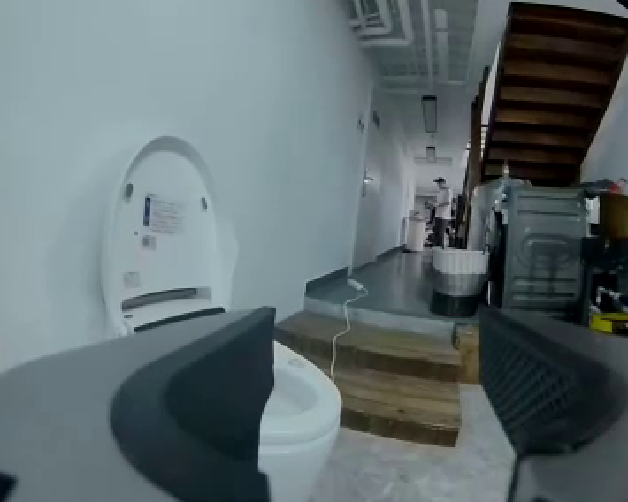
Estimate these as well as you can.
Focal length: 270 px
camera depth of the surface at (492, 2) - 1.103m
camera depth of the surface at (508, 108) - 1.897m
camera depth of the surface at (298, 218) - 1.552m
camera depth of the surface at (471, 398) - 1.105m
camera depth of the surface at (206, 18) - 0.694m
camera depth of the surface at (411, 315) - 1.490m
